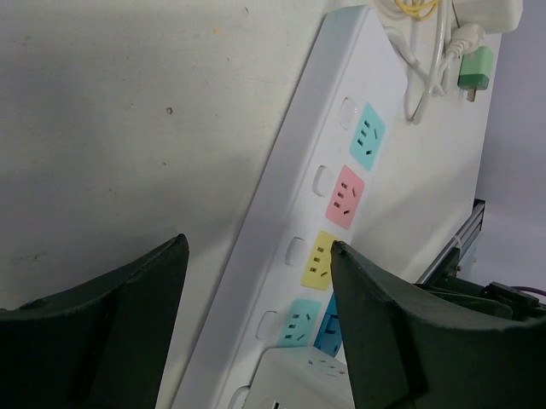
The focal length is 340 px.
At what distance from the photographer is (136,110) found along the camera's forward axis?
13.3cm

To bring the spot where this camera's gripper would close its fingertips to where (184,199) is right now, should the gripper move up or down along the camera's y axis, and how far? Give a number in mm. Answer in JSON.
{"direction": "up", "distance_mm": 21}

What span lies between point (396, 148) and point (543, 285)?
611 millimetres

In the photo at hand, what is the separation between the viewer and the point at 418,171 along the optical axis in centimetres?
37.7

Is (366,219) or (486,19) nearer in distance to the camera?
(366,219)

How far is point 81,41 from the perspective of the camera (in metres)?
0.11

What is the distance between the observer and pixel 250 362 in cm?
17.6

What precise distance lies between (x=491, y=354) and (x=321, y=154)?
143 mm

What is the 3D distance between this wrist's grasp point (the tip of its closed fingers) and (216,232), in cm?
3.8

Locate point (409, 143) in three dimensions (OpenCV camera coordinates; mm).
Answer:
(142, -65, 342)

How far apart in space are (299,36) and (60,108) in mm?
134

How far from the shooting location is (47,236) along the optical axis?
0.394ft

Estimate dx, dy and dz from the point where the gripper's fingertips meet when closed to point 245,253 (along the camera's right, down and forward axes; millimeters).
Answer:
(-9, 8, 34)

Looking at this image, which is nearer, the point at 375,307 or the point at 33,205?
the point at 375,307

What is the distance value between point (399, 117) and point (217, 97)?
21.2cm

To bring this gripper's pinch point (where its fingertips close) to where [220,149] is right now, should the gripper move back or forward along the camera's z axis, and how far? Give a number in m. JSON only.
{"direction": "forward", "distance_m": 0.019}

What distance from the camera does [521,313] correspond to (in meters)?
0.42

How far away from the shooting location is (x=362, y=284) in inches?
3.89

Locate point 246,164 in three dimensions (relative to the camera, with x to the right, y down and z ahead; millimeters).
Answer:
(-14, -23, 184)

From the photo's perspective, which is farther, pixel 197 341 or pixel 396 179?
pixel 396 179

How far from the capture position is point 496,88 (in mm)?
615

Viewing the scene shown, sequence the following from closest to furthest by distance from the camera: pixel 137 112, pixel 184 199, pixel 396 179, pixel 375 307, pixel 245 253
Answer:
pixel 375 307
pixel 137 112
pixel 184 199
pixel 245 253
pixel 396 179

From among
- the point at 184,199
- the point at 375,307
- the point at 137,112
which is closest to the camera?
the point at 375,307

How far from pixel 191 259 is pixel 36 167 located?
8.1 centimetres

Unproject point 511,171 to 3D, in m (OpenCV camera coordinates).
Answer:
(0.470, -0.069, 0.647)

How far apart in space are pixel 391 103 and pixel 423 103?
13.2 cm

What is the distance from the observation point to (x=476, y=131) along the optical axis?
1.741ft
